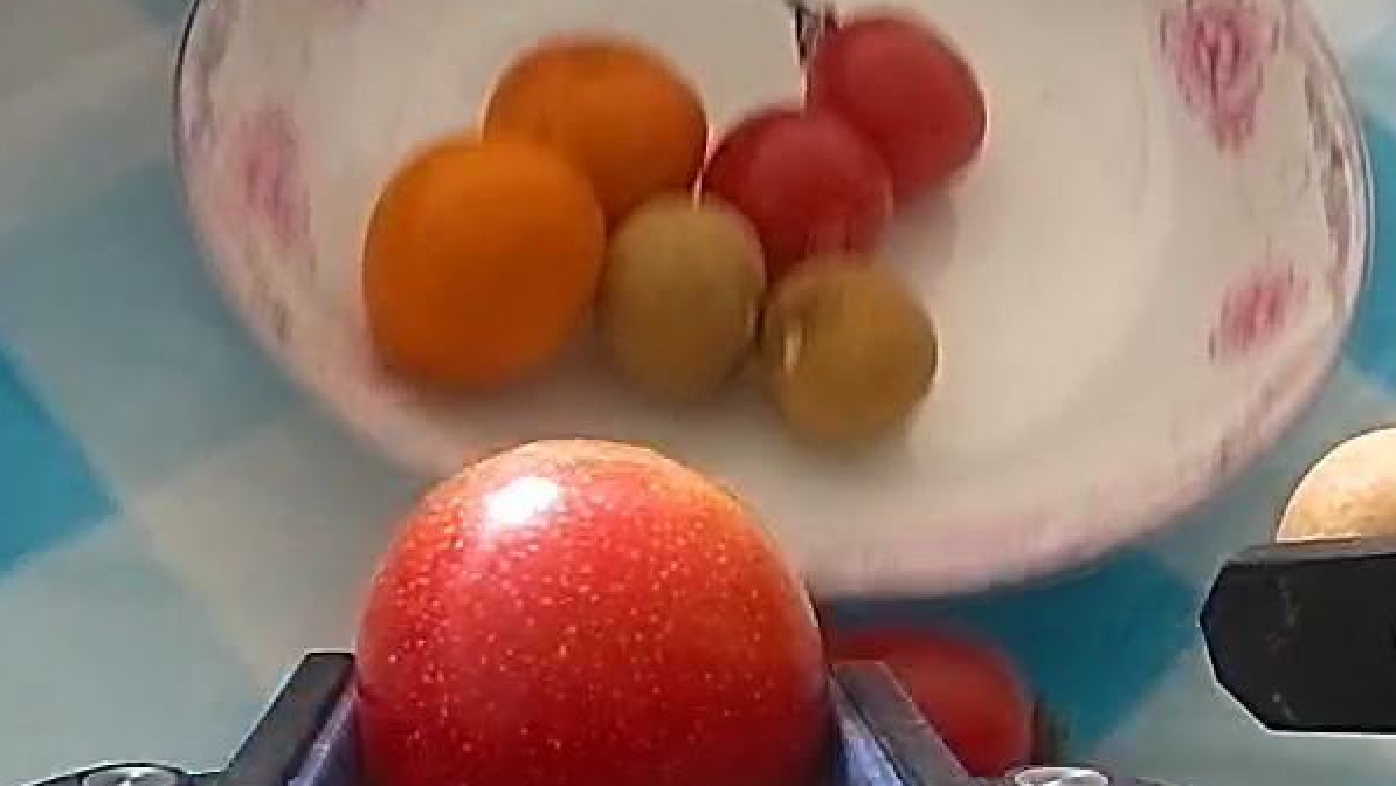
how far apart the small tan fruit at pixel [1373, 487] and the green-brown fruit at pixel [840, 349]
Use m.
0.087 m

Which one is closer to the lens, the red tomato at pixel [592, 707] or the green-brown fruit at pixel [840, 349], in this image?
the red tomato

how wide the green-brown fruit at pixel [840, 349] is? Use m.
0.025 m

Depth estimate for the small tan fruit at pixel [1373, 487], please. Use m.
0.163 m

